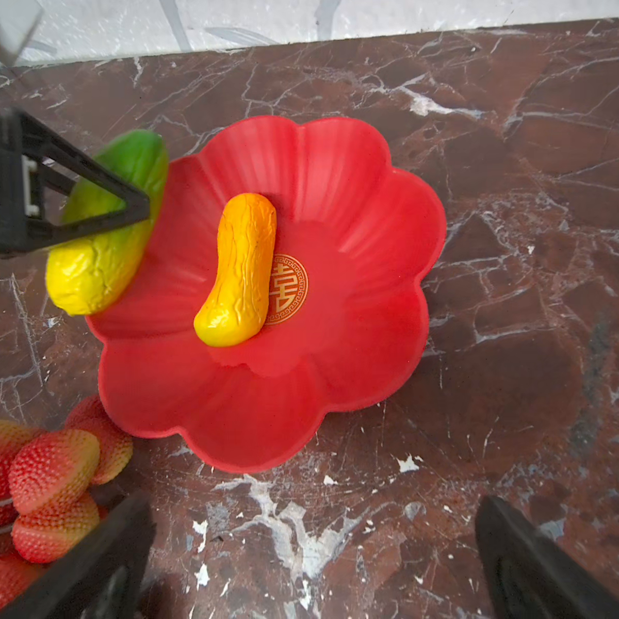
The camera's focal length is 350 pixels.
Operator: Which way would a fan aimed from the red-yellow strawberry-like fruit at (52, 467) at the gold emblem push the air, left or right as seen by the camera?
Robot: right
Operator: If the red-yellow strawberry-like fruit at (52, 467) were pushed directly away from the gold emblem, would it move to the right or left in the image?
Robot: left
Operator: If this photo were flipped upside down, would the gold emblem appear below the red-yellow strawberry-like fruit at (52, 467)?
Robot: yes
